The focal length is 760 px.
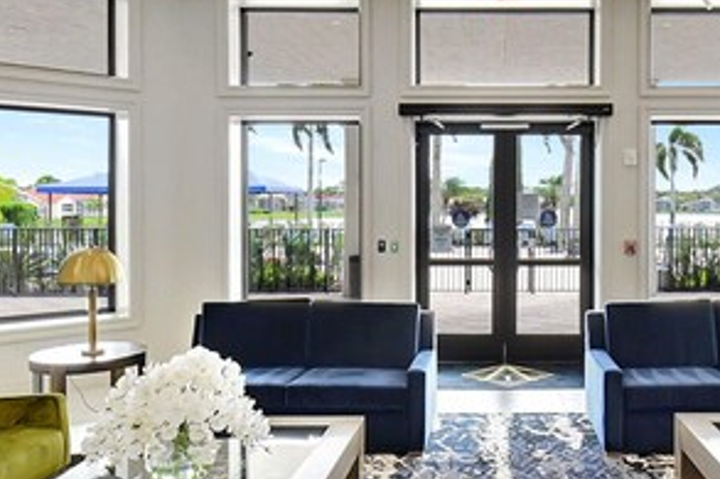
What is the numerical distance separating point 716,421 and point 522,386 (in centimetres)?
253

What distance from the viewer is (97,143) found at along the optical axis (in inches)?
261

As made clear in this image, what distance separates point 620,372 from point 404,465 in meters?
1.39

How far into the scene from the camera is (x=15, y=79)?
6.15 m

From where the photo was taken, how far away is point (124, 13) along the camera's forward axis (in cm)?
659

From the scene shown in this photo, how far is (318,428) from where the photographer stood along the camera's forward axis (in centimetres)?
391

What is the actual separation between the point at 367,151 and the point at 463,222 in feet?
3.49

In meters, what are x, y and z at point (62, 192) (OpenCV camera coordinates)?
(-2.27, -0.37, 6.56)

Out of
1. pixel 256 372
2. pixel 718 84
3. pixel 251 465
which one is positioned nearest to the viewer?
pixel 251 465

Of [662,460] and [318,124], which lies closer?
[662,460]

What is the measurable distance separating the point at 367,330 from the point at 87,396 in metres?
2.38

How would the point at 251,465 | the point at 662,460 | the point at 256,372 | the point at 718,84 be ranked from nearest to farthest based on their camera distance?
the point at 251,465, the point at 662,460, the point at 256,372, the point at 718,84

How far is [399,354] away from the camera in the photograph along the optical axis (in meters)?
5.17

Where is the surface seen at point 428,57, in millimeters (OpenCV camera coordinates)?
(622, -1569, 6599)

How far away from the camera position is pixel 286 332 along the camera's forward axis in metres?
5.36

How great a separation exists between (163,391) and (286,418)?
4.48 ft

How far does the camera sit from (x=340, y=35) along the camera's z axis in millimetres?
6685

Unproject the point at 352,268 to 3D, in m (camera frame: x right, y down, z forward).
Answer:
(-0.02, 0.25, 6.63)

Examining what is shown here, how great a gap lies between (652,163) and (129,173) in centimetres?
425

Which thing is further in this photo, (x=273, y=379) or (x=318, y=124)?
(x=318, y=124)

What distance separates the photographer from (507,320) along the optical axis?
6.74 m

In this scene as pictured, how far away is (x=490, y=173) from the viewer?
21.9 ft

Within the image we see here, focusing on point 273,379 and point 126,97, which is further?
point 126,97
